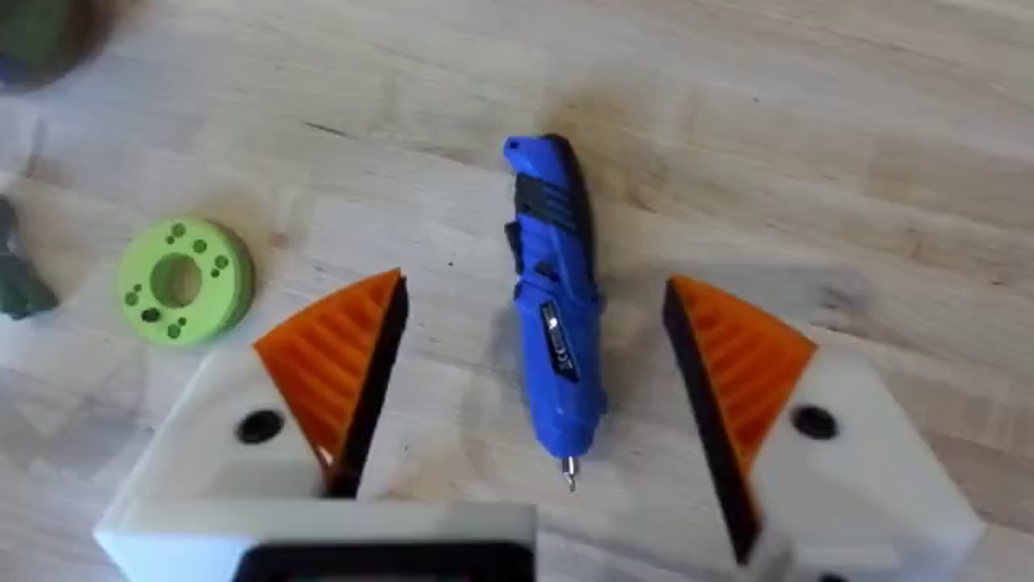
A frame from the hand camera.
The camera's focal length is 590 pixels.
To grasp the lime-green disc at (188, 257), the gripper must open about 9.0 cm.
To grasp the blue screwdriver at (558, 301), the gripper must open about 5.0 cm.
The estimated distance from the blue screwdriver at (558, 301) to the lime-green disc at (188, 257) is 26.1 cm.
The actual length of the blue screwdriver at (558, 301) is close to 21.5 cm.
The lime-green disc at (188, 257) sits 41.2 cm from the camera.
